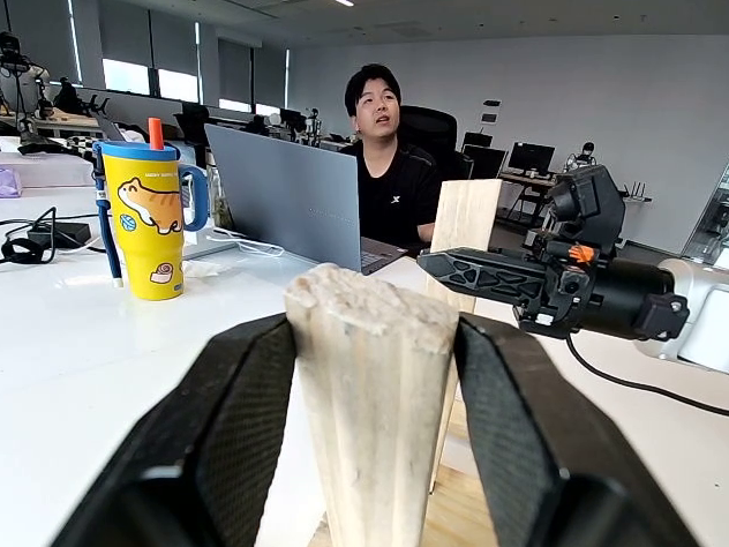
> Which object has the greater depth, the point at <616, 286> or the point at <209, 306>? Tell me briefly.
It's the point at <209, 306>.
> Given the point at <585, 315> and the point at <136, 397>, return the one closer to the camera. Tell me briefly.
The point at <585, 315> is nearer.
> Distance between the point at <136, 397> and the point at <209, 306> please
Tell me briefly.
The distance is about 19.3 centimeters.
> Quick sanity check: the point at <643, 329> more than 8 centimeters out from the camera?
Yes
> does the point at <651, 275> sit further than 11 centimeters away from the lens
Yes
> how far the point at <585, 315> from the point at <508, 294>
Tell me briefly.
I get 4.6 centimeters.
